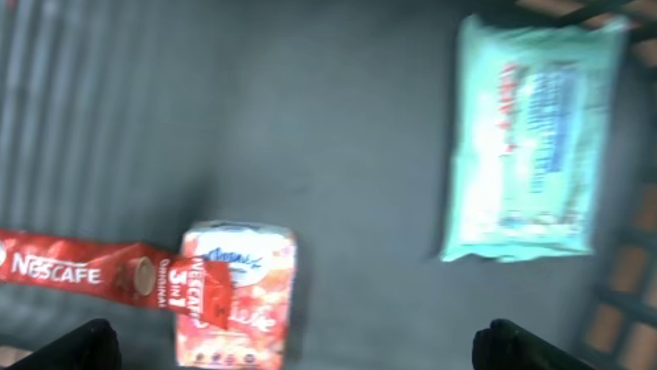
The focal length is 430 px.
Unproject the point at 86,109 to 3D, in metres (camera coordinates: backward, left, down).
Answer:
(-0.212, 0.124, -0.039)

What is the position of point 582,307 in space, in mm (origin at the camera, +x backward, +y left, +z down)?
(-254, -147, 71)

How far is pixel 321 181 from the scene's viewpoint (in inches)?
9.18

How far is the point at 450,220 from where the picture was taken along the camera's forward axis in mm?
228

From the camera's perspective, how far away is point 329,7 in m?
0.220

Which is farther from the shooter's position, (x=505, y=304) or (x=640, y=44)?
(x=505, y=304)

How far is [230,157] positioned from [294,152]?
34 millimetres

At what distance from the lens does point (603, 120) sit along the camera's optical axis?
0.698 ft

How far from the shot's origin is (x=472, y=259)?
249 mm

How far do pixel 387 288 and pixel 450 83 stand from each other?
0.387 ft

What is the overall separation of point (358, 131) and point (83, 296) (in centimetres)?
17.5

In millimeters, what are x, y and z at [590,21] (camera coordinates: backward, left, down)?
(-210, -123, -77)

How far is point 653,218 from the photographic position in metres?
0.228

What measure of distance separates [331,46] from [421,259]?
0.127m

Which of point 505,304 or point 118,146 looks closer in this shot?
point 118,146

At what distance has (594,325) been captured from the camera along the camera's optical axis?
0.248 m

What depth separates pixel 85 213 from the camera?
0.219 meters

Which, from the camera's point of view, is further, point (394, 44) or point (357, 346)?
point (357, 346)

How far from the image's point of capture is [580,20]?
210 mm

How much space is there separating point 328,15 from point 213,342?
176mm
